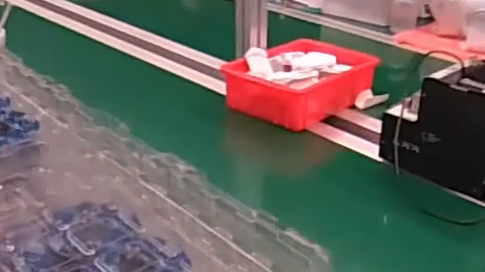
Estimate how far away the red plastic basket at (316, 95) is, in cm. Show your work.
Endpoints: (227, 106), (379, 59)
True size ~ 27.7 cm
Size in pixels = sqrt((379 - 227)**2 + (106 - 59)**2) = 159 px
Focal length ~ 600 px
Distance from the camera = focal length * true size / size in pixels = 600 * 27.7 / 159 = 104.5 cm
